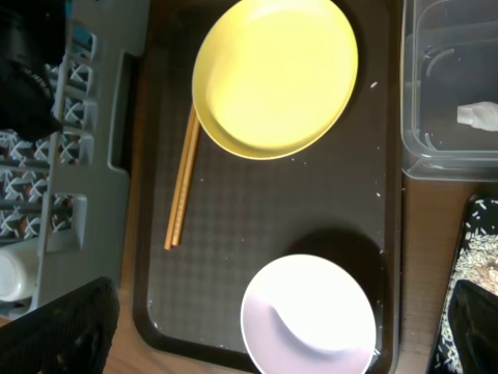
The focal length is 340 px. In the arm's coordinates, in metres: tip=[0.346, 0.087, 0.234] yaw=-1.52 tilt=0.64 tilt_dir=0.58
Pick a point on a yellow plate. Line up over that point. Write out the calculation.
Yellow plate: at (276, 65)
Where the gripper would land: (370, 251)
Gap right in the picture ≈ -0.094 m
Gap up in the picture ≈ 0.195 m
Picture right, in the arm's axes = (cos(yaw), sin(yaw)) = (cos(-1.52), sin(-1.52)) = (0.051, -0.999)
Picture up, in the arm's axes = (-sin(yaw), cos(yaw)) = (0.999, 0.051)
Move = gap right × picture right + gap up × picture up = -0.094 × (0.051, -0.999) + 0.195 × (0.999, 0.051) = (0.190, 0.104) m
Goal = tip + move = (0.346, 0.087) + (0.190, 0.104) = (0.536, 0.191) m
Distance to move = √(0.190² + 0.104²) = 0.217 m
Lined up already (within 0.02 m)? 0.217 ≥ 0.02, so no
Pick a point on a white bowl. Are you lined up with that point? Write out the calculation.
White bowl: at (308, 327)
Where the gripper would land: (370, 251)
Gap right in the picture ≈ -0.059 m
Gap up in the picture ≈ -0.074 m
Picture right, in the arm's axes = (cos(yaw), sin(yaw)) = (cos(-1.52), sin(-1.52)) = (0.051, -0.999)
Picture up, in the arm's axes = (-sin(yaw), cos(yaw)) = (0.999, 0.051)
Move = gap right × picture right + gap up × picture up = -0.059 × (0.051, -0.999) + (-0.074) × (0.999, 0.051) = (-0.077, 0.055) m
Goal = tip + move = (0.346, 0.087) + (-0.077, 0.055) = (0.269, 0.142) m
Distance to move = √((-0.077)² + 0.055²) = 0.095 m
Lined up (within 0.02 m)? 0.095 ≥ 0.02, so no
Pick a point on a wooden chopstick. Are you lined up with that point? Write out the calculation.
Wooden chopstick: at (174, 228)
Where the gripper would land: (370, 251)
Gap right in the picture ≈ -0.221 m
Gap up in the picture ≈ 0.019 m
Picture right, in the arm's axes = (cos(yaw), sin(yaw)) = (cos(-1.52), sin(-1.52)) = (0.051, -0.999)
Picture up, in the arm's axes = (-sin(yaw), cos(yaw)) = (0.999, 0.051)
Move = gap right × picture right + gap up × picture up = -0.221 × (0.051, -0.999) + 0.019 × (0.999, 0.051) = (0.008, 0.222) m
Goal = tip + move = (0.346, 0.087) + (0.008, 0.222) = (0.354, 0.309) m
Distance to move = √(0.008² + 0.222²) = 0.222 m
Lined up (within 0.02 m)? 0.222 ≥ 0.02, so no
